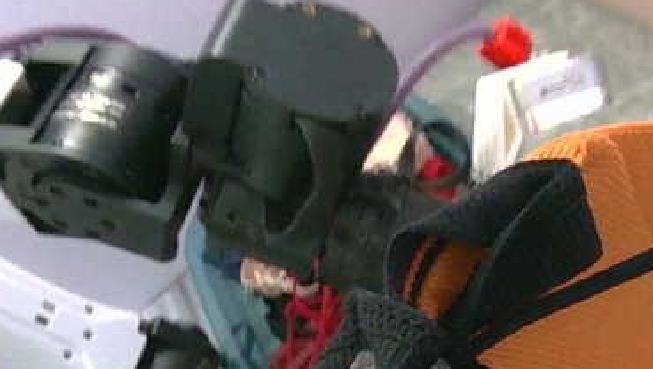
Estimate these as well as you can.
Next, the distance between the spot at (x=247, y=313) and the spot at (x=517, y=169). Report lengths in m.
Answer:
Approximately 0.527 meters
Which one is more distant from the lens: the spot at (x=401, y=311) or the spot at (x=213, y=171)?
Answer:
The spot at (x=213, y=171)
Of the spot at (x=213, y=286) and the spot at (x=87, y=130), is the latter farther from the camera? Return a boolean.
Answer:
False
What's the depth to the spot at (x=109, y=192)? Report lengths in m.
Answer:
Approximately 0.313 meters
